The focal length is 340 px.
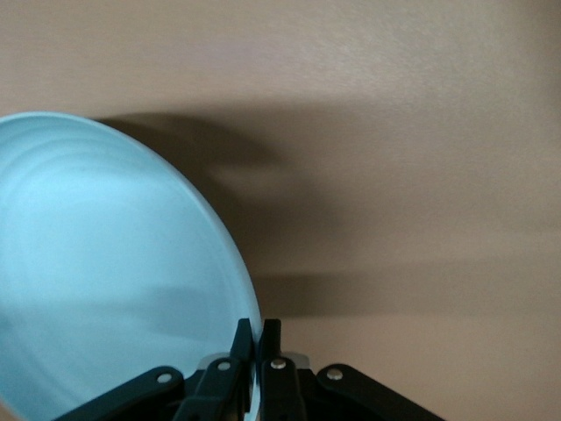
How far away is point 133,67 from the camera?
16.0cm

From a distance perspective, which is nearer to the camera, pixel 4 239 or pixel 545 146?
pixel 545 146

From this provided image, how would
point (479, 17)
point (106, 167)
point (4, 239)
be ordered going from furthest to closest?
point (4, 239) > point (106, 167) > point (479, 17)

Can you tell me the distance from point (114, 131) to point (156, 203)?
0.042 metres

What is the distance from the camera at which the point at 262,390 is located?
0.334 ft

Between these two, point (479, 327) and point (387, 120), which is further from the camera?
point (479, 327)

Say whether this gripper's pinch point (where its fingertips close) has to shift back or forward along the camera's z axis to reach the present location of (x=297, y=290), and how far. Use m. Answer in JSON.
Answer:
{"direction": "forward", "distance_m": 0.026}

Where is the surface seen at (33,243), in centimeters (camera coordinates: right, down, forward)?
(-14.3, 1.8, 19.3)

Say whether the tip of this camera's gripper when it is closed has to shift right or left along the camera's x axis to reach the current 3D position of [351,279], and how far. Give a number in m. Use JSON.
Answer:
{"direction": "right", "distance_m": 0.048}

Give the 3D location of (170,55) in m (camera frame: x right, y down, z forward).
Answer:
(-0.052, -0.073, 0.157)

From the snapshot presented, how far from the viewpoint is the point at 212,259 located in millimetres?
178

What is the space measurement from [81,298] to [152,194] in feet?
0.284

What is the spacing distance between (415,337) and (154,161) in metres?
0.169

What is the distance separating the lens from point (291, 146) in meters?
0.167

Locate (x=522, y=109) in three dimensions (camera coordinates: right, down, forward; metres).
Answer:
(0.110, -0.047, 0.154)

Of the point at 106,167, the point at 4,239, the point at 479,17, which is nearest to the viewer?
the point at 479,17

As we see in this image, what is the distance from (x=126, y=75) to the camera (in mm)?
161

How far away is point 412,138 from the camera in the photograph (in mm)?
162

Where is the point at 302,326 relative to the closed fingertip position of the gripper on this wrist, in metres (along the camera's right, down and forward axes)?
(0.023, 0.007, 0.033)

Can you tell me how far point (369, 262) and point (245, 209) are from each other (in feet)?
0.236

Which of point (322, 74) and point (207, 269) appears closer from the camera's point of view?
point (322, 74)

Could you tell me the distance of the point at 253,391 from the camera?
13.5 cm

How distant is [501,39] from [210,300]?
0.612 feet

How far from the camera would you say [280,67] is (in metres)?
0.156

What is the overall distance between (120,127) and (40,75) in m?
0.044

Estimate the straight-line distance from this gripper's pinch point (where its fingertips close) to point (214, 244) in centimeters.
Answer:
5.1

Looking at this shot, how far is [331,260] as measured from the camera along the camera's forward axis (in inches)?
7.21
